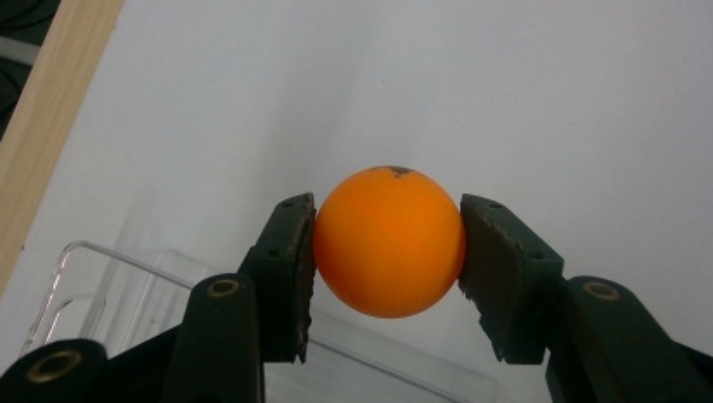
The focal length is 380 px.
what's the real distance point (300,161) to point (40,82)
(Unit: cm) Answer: Around 29.7cm.
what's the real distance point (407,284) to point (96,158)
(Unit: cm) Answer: Around 33.6cm.
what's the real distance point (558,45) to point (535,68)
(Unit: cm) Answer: Around 2.1cm.
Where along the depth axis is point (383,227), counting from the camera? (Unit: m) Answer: About 0.077m from the camera.
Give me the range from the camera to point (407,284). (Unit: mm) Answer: About 78mm from the camera.
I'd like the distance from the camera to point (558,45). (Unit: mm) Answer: Somewhere near 253mm.
